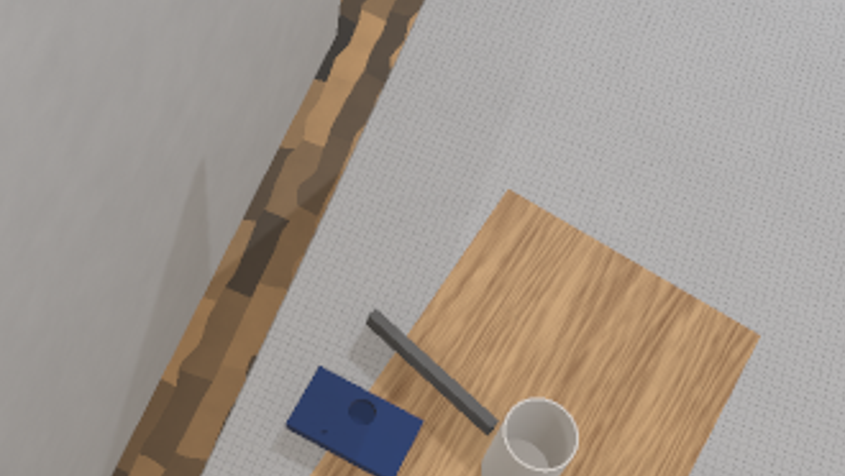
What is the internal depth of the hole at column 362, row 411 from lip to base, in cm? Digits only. 1.0
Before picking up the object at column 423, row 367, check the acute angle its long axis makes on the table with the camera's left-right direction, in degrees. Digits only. 42
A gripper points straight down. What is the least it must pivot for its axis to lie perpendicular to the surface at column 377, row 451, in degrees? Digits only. 1
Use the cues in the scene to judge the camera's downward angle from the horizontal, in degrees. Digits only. 61
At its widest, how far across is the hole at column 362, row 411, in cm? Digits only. 2.5
